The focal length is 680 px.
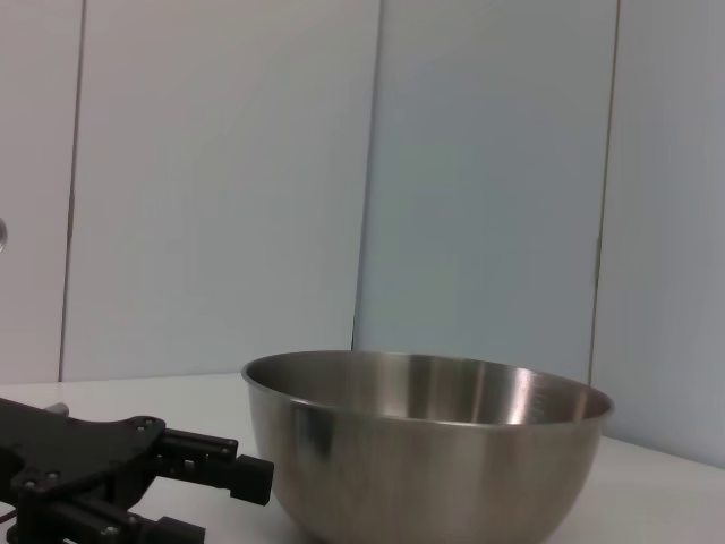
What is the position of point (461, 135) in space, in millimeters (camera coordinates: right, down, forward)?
(120, -182, 905)

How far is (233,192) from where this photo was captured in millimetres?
917

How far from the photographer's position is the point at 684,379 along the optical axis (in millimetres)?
669

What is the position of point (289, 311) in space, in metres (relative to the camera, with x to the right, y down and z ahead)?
(-0.116, 0.054, 0.985)

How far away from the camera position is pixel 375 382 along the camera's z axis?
512mm

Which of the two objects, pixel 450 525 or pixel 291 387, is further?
pixel 291 387

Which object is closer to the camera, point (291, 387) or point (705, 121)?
point (291, 387)

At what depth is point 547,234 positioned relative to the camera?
2.624 ft

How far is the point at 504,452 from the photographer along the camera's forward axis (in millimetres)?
313

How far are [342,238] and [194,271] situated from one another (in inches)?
9.21

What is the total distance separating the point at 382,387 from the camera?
51.2 cm

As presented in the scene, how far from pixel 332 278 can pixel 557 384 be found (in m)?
0.61

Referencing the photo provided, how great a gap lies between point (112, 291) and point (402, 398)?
0.48m

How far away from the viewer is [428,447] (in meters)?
0.31

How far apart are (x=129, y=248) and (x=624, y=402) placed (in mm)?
600

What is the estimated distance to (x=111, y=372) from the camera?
84.8cm

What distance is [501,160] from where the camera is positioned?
2.799 feet

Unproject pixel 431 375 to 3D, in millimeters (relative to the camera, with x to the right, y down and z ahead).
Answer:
(45, 76, 509)

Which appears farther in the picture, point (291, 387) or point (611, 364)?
point (611, 364)

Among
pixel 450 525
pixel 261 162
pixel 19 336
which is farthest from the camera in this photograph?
pixel 261 162

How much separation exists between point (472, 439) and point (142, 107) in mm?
685

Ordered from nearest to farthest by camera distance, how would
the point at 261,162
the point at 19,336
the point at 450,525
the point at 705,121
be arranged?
the point at 450,525
the point at 705,121
the point at 19,336
the point at 261,162

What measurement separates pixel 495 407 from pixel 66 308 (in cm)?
56.4
